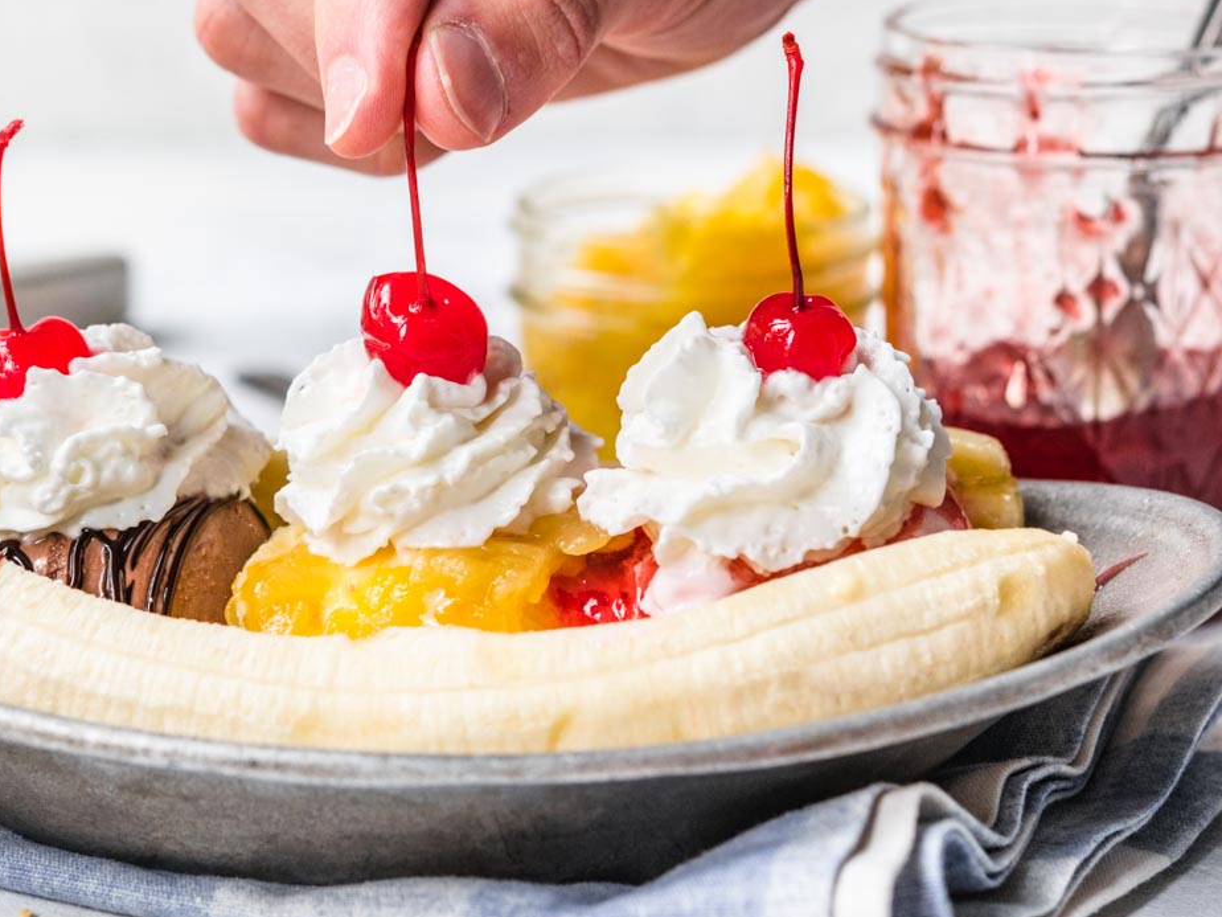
The maraschino cherry at 418,297 length? Answer in inches.
=> Roughly 1.9 in.
Check whether the width of the textured glass jar at 661,273 is under 2 in. Reply YES or NO.
=> NO.
What's farther from the viewpoint: the banana split dessert at 430,535 or the textured glass jar at 661,273?
=> The textured glass jar.
So how far away from us is the maraschino cherry at 418,297 in this picture? Answer in inches.
=> Roughly 20.0 in.
